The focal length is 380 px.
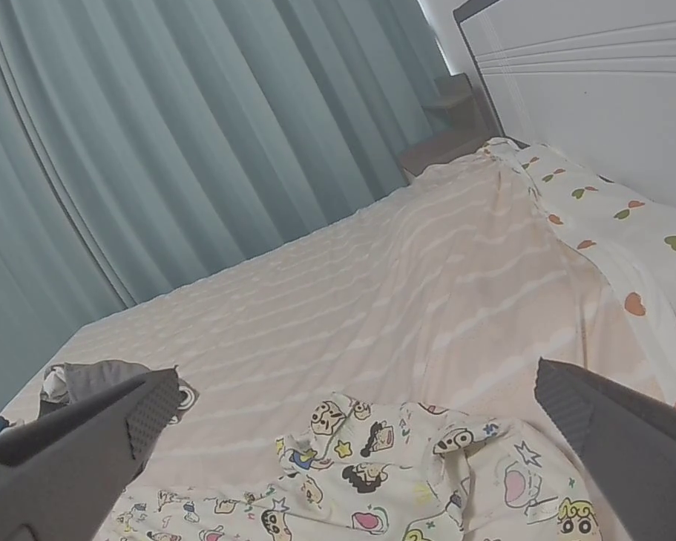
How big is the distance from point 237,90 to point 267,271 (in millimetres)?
733

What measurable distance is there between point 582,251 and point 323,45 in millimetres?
1318

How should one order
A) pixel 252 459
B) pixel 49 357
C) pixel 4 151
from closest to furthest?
pixel 252 459 → pixel 4 151 → pixel 49 357

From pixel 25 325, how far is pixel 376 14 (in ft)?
7.634

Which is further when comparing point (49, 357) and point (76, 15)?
point (49, 357)

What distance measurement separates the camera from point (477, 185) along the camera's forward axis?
72.2cm

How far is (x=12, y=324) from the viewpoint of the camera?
175.6cm

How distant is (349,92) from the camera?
142.6cm

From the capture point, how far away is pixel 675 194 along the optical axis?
417 mm

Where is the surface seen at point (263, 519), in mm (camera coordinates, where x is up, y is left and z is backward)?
(-288, 85, -416)

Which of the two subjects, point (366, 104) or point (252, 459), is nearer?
point (252, 459)

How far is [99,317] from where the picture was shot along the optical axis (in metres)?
1.740

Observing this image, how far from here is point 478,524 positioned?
11.88 inches

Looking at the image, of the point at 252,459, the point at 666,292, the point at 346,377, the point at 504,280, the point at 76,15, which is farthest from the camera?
the point at 76,15

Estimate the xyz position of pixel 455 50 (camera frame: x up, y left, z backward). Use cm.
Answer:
(76.8, -42.7, -118.4)

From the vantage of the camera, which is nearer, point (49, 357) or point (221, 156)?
point (221, 156)

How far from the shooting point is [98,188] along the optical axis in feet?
4.896

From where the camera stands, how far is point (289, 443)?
0.483 m

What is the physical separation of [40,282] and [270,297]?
1.458 meters

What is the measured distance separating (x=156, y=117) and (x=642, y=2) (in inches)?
62.18

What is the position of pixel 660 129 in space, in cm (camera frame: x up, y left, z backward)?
(16.2, -43.0, -38.7)

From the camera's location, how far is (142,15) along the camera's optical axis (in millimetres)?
1201

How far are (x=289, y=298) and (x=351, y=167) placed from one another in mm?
772
